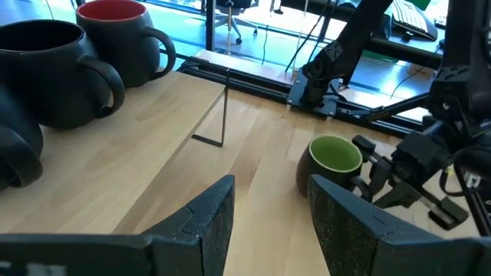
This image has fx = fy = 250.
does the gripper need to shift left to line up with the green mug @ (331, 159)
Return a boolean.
False

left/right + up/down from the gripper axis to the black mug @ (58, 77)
20.4cm to the left, 3.1cm up.

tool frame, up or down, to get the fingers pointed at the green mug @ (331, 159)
Down.

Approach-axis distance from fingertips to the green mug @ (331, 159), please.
Approx. 31.1cm.

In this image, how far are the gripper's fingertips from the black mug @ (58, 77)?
Approx. 26.2cm.

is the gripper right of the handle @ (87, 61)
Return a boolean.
True

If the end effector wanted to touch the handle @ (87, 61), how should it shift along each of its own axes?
18.0cm to the left, 4.5cm up, 17.7cm forward.

